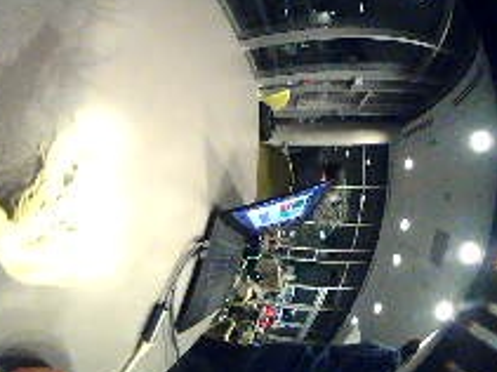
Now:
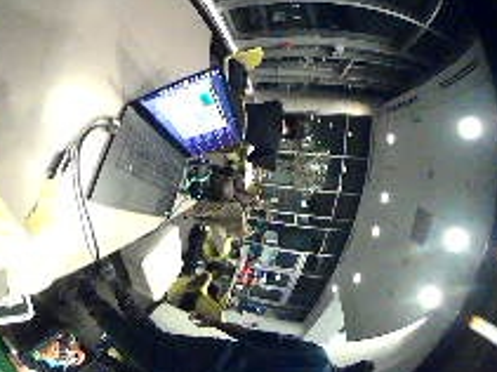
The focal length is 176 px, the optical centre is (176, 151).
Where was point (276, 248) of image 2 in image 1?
[295, 285]
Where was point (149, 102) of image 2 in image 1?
[237, 213]
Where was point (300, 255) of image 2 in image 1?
[319, 290]
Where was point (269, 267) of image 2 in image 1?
[288, 304]
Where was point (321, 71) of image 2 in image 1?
[340, 103]
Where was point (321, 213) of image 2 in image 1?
[341, 246]
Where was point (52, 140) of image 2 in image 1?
[147, 296]
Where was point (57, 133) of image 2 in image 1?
[152, 285]
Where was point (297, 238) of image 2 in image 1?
[317, 274]
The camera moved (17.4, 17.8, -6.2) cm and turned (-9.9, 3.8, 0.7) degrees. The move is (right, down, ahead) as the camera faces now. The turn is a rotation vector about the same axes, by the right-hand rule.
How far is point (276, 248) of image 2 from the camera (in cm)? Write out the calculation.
Same point in image 1: (295, 285)
Lens distortion: too large to triangulate
Depth by eye ≈ 474.9 cm
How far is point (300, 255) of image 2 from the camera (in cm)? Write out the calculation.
Same point in image 1: (319, 290)
Lens distortion: too large to triangulate
Depth by eye ≈ 434.4 cm
